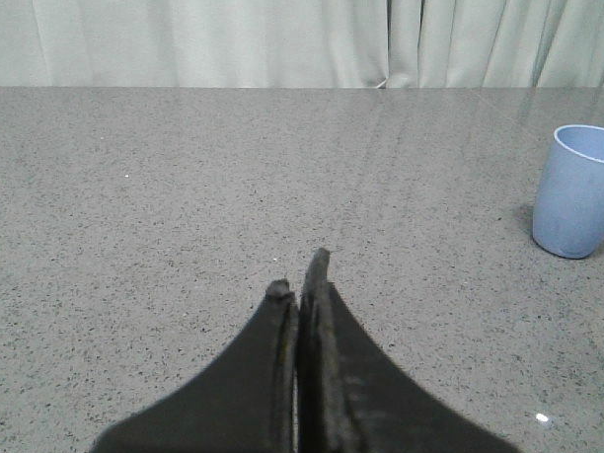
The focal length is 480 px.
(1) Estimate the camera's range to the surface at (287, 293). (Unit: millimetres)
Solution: 113
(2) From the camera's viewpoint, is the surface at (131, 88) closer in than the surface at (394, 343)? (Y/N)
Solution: N.
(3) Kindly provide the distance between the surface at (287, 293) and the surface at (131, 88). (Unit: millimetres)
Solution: 728
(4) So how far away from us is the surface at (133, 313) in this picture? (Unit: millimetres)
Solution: 368
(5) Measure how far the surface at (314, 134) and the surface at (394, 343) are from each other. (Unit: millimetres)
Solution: 363
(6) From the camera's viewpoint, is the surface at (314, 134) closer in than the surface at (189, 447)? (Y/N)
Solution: N.
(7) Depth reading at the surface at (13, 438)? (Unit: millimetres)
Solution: 285
